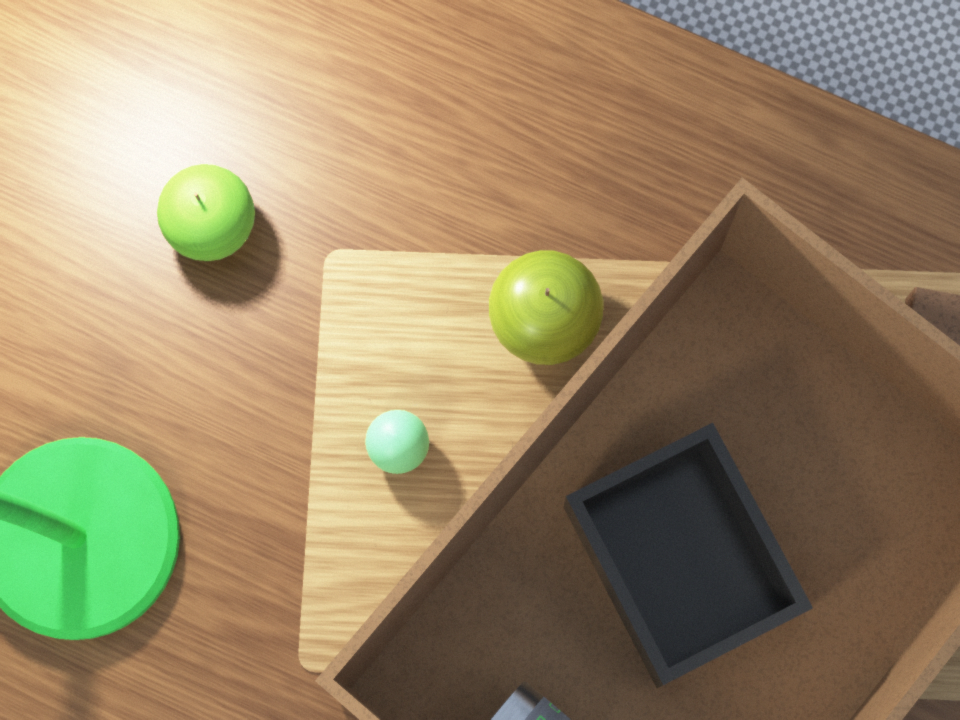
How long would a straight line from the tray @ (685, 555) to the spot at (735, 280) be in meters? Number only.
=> 0.182
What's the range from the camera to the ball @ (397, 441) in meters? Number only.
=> 1.098
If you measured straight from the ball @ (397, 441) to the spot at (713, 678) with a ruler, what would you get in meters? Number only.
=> 0.243
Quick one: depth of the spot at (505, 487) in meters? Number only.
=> 1.054
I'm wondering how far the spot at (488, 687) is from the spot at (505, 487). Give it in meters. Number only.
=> 0.135
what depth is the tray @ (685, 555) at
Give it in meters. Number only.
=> 1.113
